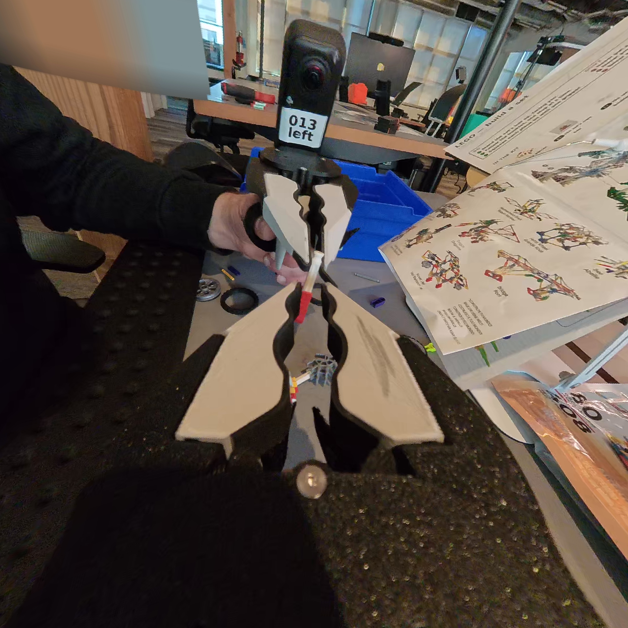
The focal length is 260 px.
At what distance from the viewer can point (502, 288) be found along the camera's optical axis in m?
0.180

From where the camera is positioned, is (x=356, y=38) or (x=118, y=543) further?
(x=356, y=38)

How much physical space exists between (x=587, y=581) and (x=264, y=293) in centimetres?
37.0

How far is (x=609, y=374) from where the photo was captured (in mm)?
345

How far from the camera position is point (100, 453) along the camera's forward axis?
6.60 inches

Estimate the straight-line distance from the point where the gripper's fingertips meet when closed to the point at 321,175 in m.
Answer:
0.125

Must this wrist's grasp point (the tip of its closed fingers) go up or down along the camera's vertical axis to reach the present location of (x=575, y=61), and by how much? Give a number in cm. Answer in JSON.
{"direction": "up", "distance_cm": 29.5}

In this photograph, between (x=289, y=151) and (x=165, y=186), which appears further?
(x=165, y=186)

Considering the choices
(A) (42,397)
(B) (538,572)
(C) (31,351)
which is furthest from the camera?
(C) (31,351)

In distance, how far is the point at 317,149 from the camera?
0.831 feet

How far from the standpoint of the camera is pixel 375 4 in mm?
4918

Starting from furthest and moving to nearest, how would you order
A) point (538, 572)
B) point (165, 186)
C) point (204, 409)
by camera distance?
point (165, 186) > point (204, 409) > point (538, 572)

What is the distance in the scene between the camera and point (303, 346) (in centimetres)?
29.1

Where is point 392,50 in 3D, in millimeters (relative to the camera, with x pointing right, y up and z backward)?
(1464, 4877, -4883)

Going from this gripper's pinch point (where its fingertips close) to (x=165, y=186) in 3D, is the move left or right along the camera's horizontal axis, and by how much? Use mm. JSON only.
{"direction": "left", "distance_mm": 173}

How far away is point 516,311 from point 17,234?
0.390 metres

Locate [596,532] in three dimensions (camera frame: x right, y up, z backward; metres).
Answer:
(0.218, -0.169, -0.204)

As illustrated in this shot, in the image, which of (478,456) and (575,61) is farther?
(575,61)

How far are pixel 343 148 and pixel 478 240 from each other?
703mm

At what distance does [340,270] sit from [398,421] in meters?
0.368

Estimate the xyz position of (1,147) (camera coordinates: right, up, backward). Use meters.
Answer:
(-0.287, 0.153, -0.242)

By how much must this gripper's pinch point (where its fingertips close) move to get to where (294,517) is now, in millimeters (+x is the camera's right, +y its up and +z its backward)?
(-4, -51, 106)

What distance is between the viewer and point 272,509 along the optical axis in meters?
0.048

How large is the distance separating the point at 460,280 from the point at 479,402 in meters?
0.152

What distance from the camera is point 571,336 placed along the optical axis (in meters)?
0.181

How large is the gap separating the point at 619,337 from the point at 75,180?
1.822ft

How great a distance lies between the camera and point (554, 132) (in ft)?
0.938
